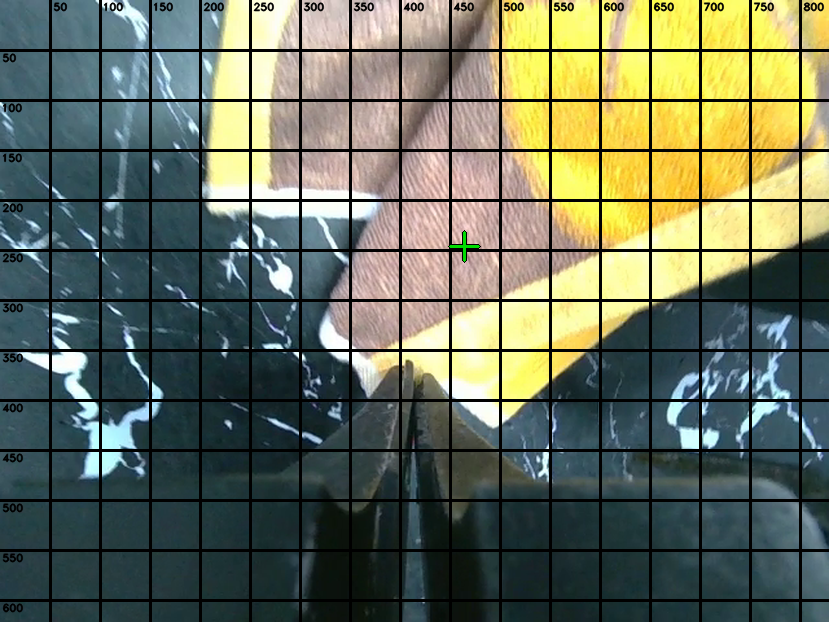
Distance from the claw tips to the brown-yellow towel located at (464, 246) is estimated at 0.041m.
